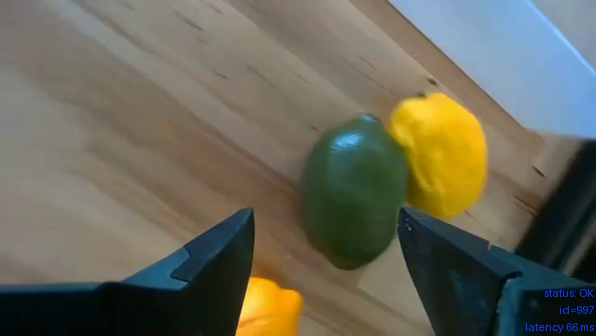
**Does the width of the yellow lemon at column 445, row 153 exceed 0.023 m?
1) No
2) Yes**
2

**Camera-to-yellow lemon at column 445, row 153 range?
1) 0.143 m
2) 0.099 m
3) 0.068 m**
1

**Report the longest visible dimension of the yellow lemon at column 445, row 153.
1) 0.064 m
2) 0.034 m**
1

